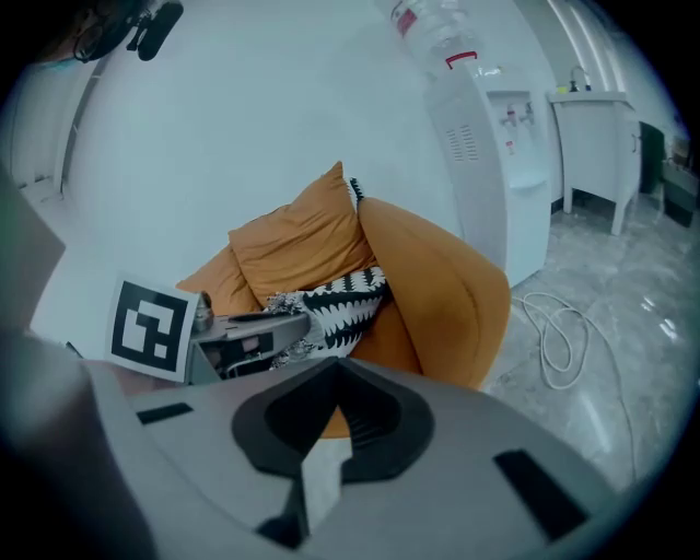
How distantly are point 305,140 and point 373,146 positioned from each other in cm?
26.4

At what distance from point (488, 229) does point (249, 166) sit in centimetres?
97.3

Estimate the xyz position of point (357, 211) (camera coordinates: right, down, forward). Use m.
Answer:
(0.046, -0.213, 0.502)

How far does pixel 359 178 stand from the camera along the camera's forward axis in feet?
1.982

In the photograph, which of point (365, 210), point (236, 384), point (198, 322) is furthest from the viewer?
point (365, 210)

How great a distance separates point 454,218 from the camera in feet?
2.190

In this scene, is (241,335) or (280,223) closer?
(241,335)

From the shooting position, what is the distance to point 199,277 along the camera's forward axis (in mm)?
623

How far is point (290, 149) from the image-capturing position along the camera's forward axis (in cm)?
53.9

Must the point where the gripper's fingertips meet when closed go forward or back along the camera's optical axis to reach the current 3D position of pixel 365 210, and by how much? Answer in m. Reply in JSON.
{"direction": "forward", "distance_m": 0.309}

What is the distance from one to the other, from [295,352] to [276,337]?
0.043 metres

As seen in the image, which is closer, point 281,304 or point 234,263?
point 281,304

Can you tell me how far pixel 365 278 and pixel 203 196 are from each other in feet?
2.691

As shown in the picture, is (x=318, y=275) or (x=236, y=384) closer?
(x=236, y=384)

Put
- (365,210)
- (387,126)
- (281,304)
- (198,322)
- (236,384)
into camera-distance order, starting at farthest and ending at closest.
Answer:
(387,126) > (365,210) > (281,304) > (198,322) > (236,384)

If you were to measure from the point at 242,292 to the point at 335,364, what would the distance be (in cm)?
63.1

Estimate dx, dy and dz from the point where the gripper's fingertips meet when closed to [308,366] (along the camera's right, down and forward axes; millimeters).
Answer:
(-12, -2, -19)

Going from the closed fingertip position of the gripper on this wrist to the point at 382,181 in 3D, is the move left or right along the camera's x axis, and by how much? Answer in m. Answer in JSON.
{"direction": "right", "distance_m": 0.168}

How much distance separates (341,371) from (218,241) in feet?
2.964

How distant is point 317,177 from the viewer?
598mm

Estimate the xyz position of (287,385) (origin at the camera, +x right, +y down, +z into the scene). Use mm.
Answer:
(-26, 49, 67)

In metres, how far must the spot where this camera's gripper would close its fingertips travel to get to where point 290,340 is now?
0.079

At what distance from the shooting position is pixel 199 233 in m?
0.676

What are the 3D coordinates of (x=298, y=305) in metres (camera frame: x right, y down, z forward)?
(-0.053, 0.032, 0.192)

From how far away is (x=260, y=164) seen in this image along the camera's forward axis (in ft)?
1.831

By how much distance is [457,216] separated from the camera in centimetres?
65.5

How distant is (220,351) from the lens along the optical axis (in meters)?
0.115
